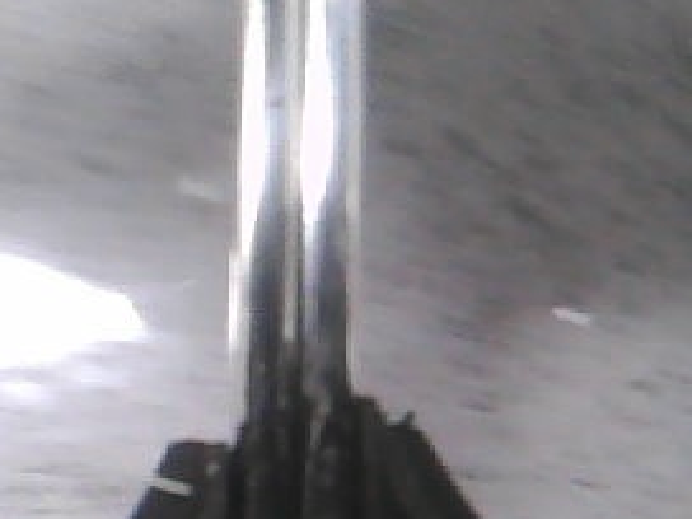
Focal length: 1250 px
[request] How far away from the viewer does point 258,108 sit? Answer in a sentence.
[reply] From the viewpoint of this photo, point 258,108 is 18.1 centimetres away.
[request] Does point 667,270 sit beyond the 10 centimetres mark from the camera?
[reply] yes
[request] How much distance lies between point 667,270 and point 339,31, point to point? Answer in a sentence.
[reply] Between point 667,270 and point 339,31, the distance is 6.1 centimetres.
